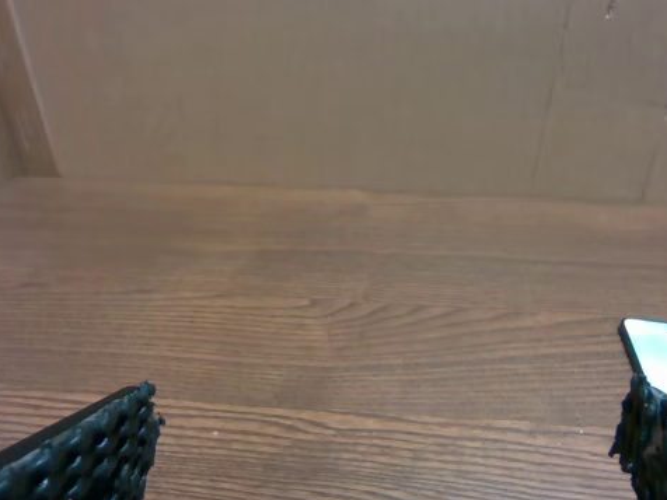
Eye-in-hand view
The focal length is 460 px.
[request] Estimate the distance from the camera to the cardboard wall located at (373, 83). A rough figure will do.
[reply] 561 mm
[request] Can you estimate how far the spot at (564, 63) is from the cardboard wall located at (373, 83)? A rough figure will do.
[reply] 227 mm
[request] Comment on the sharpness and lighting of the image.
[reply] The light is soft and fairly even, and the picture looks slightly soft but clear enough to show the wood grain.
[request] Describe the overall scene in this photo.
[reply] A mostly bare brown wood-grain surface stretches across the view, with a plain tan panel standing upright behind it. Two dark, bumpy-textured gripper fingers reach in from the lower corners. Part of a flat object with a pale, bluish-white top and a dark edge shows at the right side.
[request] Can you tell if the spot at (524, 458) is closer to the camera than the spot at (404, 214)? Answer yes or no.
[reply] yes
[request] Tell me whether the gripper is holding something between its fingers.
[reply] No, the space between the two fingers is empty.
